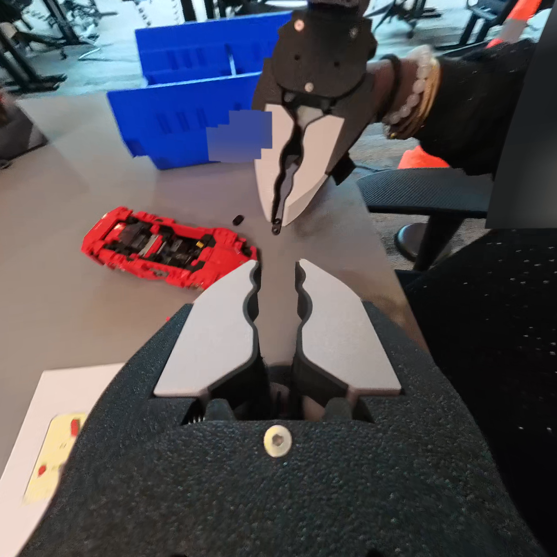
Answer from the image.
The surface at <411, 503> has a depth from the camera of four centimetres.
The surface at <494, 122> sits twenty-three centimetres from the camera.
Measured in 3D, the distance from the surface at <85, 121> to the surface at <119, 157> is sixteen centimetres.
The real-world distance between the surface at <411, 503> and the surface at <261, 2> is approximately two hundred fifty-eight centimetres.
